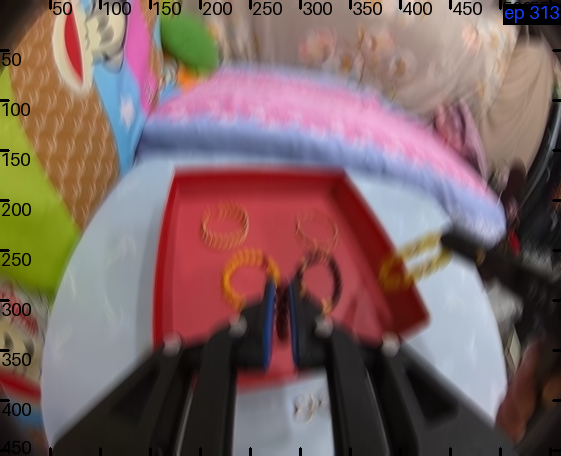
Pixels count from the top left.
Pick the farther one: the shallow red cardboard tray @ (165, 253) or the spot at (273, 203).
The spot at (273, 203).
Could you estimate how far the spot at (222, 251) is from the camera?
236 mm.
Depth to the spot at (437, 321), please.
214 mm.
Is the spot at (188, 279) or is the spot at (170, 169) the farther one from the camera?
The spot at (170, 169).
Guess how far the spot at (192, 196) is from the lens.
275 mm.
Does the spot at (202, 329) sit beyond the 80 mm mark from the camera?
Yep.
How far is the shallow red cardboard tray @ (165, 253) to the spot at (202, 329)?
81 mm.
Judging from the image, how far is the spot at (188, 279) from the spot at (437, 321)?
315 mm.
